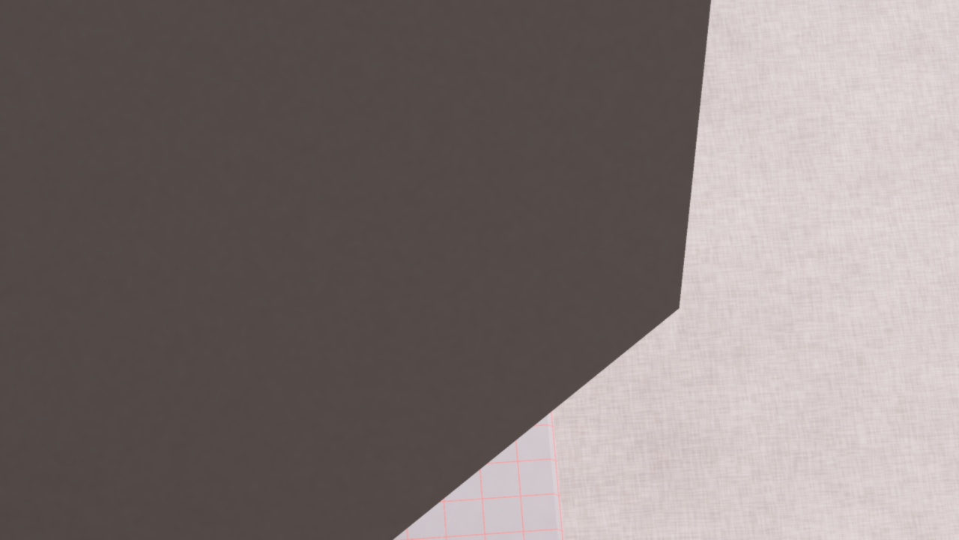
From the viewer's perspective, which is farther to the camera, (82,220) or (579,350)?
(579,350)

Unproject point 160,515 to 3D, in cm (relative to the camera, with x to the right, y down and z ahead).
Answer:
(-6.7, 5.2, 51.0)

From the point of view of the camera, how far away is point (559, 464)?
1.536m

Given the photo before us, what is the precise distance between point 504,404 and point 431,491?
0.096 feet

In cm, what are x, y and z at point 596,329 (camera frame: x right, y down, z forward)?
(2.9, 1.5, 61.4)

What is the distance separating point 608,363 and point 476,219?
0.129m

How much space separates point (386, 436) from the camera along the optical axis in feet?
1.859

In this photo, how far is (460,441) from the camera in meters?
0.602

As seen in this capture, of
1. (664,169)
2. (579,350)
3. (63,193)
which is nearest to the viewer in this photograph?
(63,193)

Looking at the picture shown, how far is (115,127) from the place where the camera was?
0.397 meters

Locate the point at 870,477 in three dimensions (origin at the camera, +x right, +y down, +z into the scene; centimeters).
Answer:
(24.6, 13.0, 152.7)

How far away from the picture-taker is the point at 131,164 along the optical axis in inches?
16.07

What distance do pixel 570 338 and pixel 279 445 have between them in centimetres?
10.4

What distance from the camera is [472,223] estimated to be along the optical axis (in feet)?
1.702

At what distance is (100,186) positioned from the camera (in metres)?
0.406

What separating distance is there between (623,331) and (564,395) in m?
0.023

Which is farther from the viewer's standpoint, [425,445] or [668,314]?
[668,314]

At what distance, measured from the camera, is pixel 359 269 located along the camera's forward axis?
1.628 feet

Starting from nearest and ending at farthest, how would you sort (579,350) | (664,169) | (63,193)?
(63,193) → (664,169) → (579,350)

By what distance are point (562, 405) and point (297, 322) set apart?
1070 millimetres

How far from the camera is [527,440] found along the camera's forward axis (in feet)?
2.468

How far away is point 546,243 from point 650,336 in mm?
1031

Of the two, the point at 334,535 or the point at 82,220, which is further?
the point at 334,535
